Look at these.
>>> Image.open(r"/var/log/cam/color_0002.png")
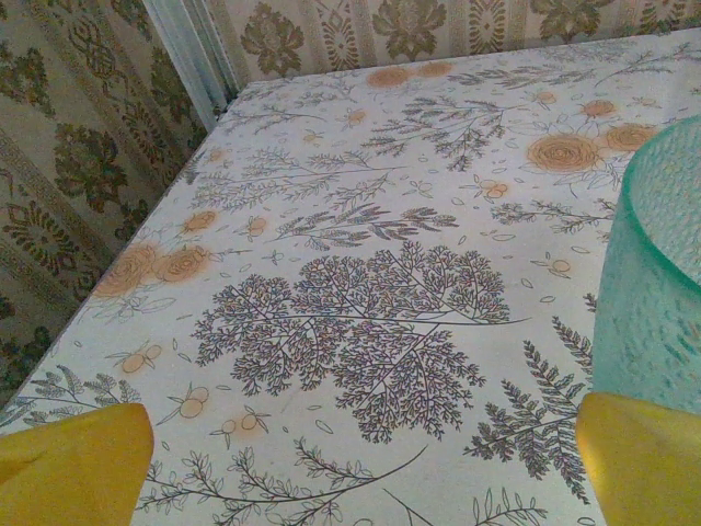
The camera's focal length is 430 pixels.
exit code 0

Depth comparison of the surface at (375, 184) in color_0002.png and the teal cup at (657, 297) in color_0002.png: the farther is the surface at (375, 184) in color_0002.png.
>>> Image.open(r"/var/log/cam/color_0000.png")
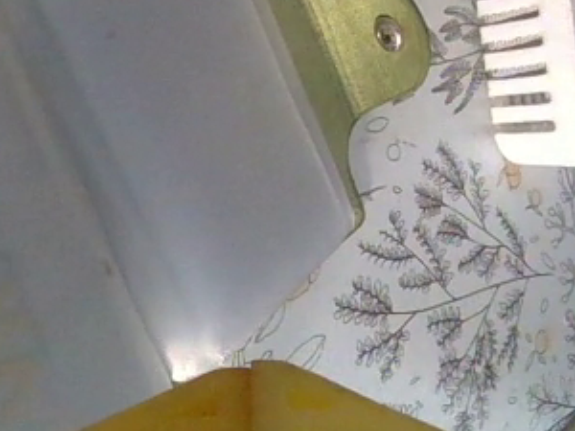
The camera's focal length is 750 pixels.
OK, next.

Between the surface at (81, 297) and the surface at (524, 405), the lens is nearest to the surface at (81, 297).
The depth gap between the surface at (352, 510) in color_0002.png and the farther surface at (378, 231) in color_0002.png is 9.4 cm.
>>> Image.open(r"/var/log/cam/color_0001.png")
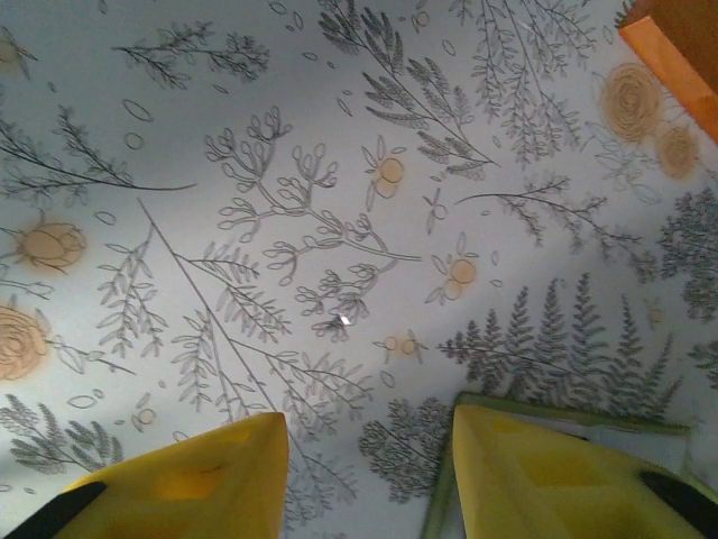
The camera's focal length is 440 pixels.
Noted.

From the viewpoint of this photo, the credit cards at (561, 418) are 22.3 cm away.
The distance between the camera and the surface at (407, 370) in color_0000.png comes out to 24.3 cm.
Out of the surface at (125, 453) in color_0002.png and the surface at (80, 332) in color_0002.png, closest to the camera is the surface at (125, 453) in color_0002.png.
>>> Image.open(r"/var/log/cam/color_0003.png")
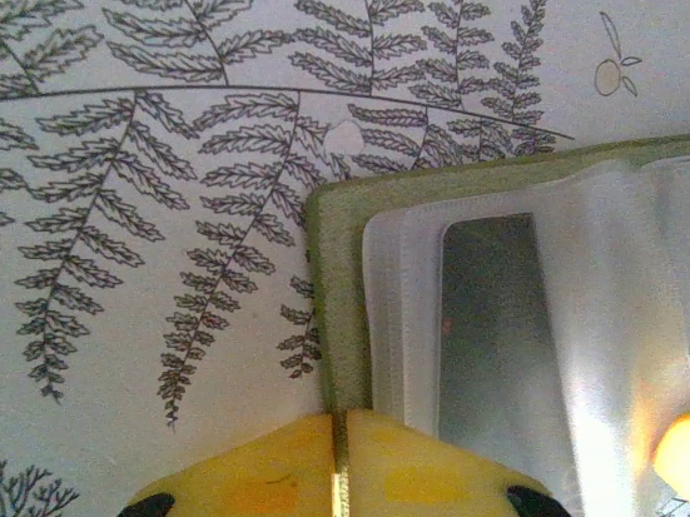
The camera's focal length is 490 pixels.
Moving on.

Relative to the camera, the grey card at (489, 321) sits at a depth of 10.1 cm.
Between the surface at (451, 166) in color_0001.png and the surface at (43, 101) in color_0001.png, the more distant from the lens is the surface at (451, 166) in color_0001.png.
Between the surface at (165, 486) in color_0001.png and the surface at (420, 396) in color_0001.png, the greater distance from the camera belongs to the surface at (420, 396) in color_0001.png.
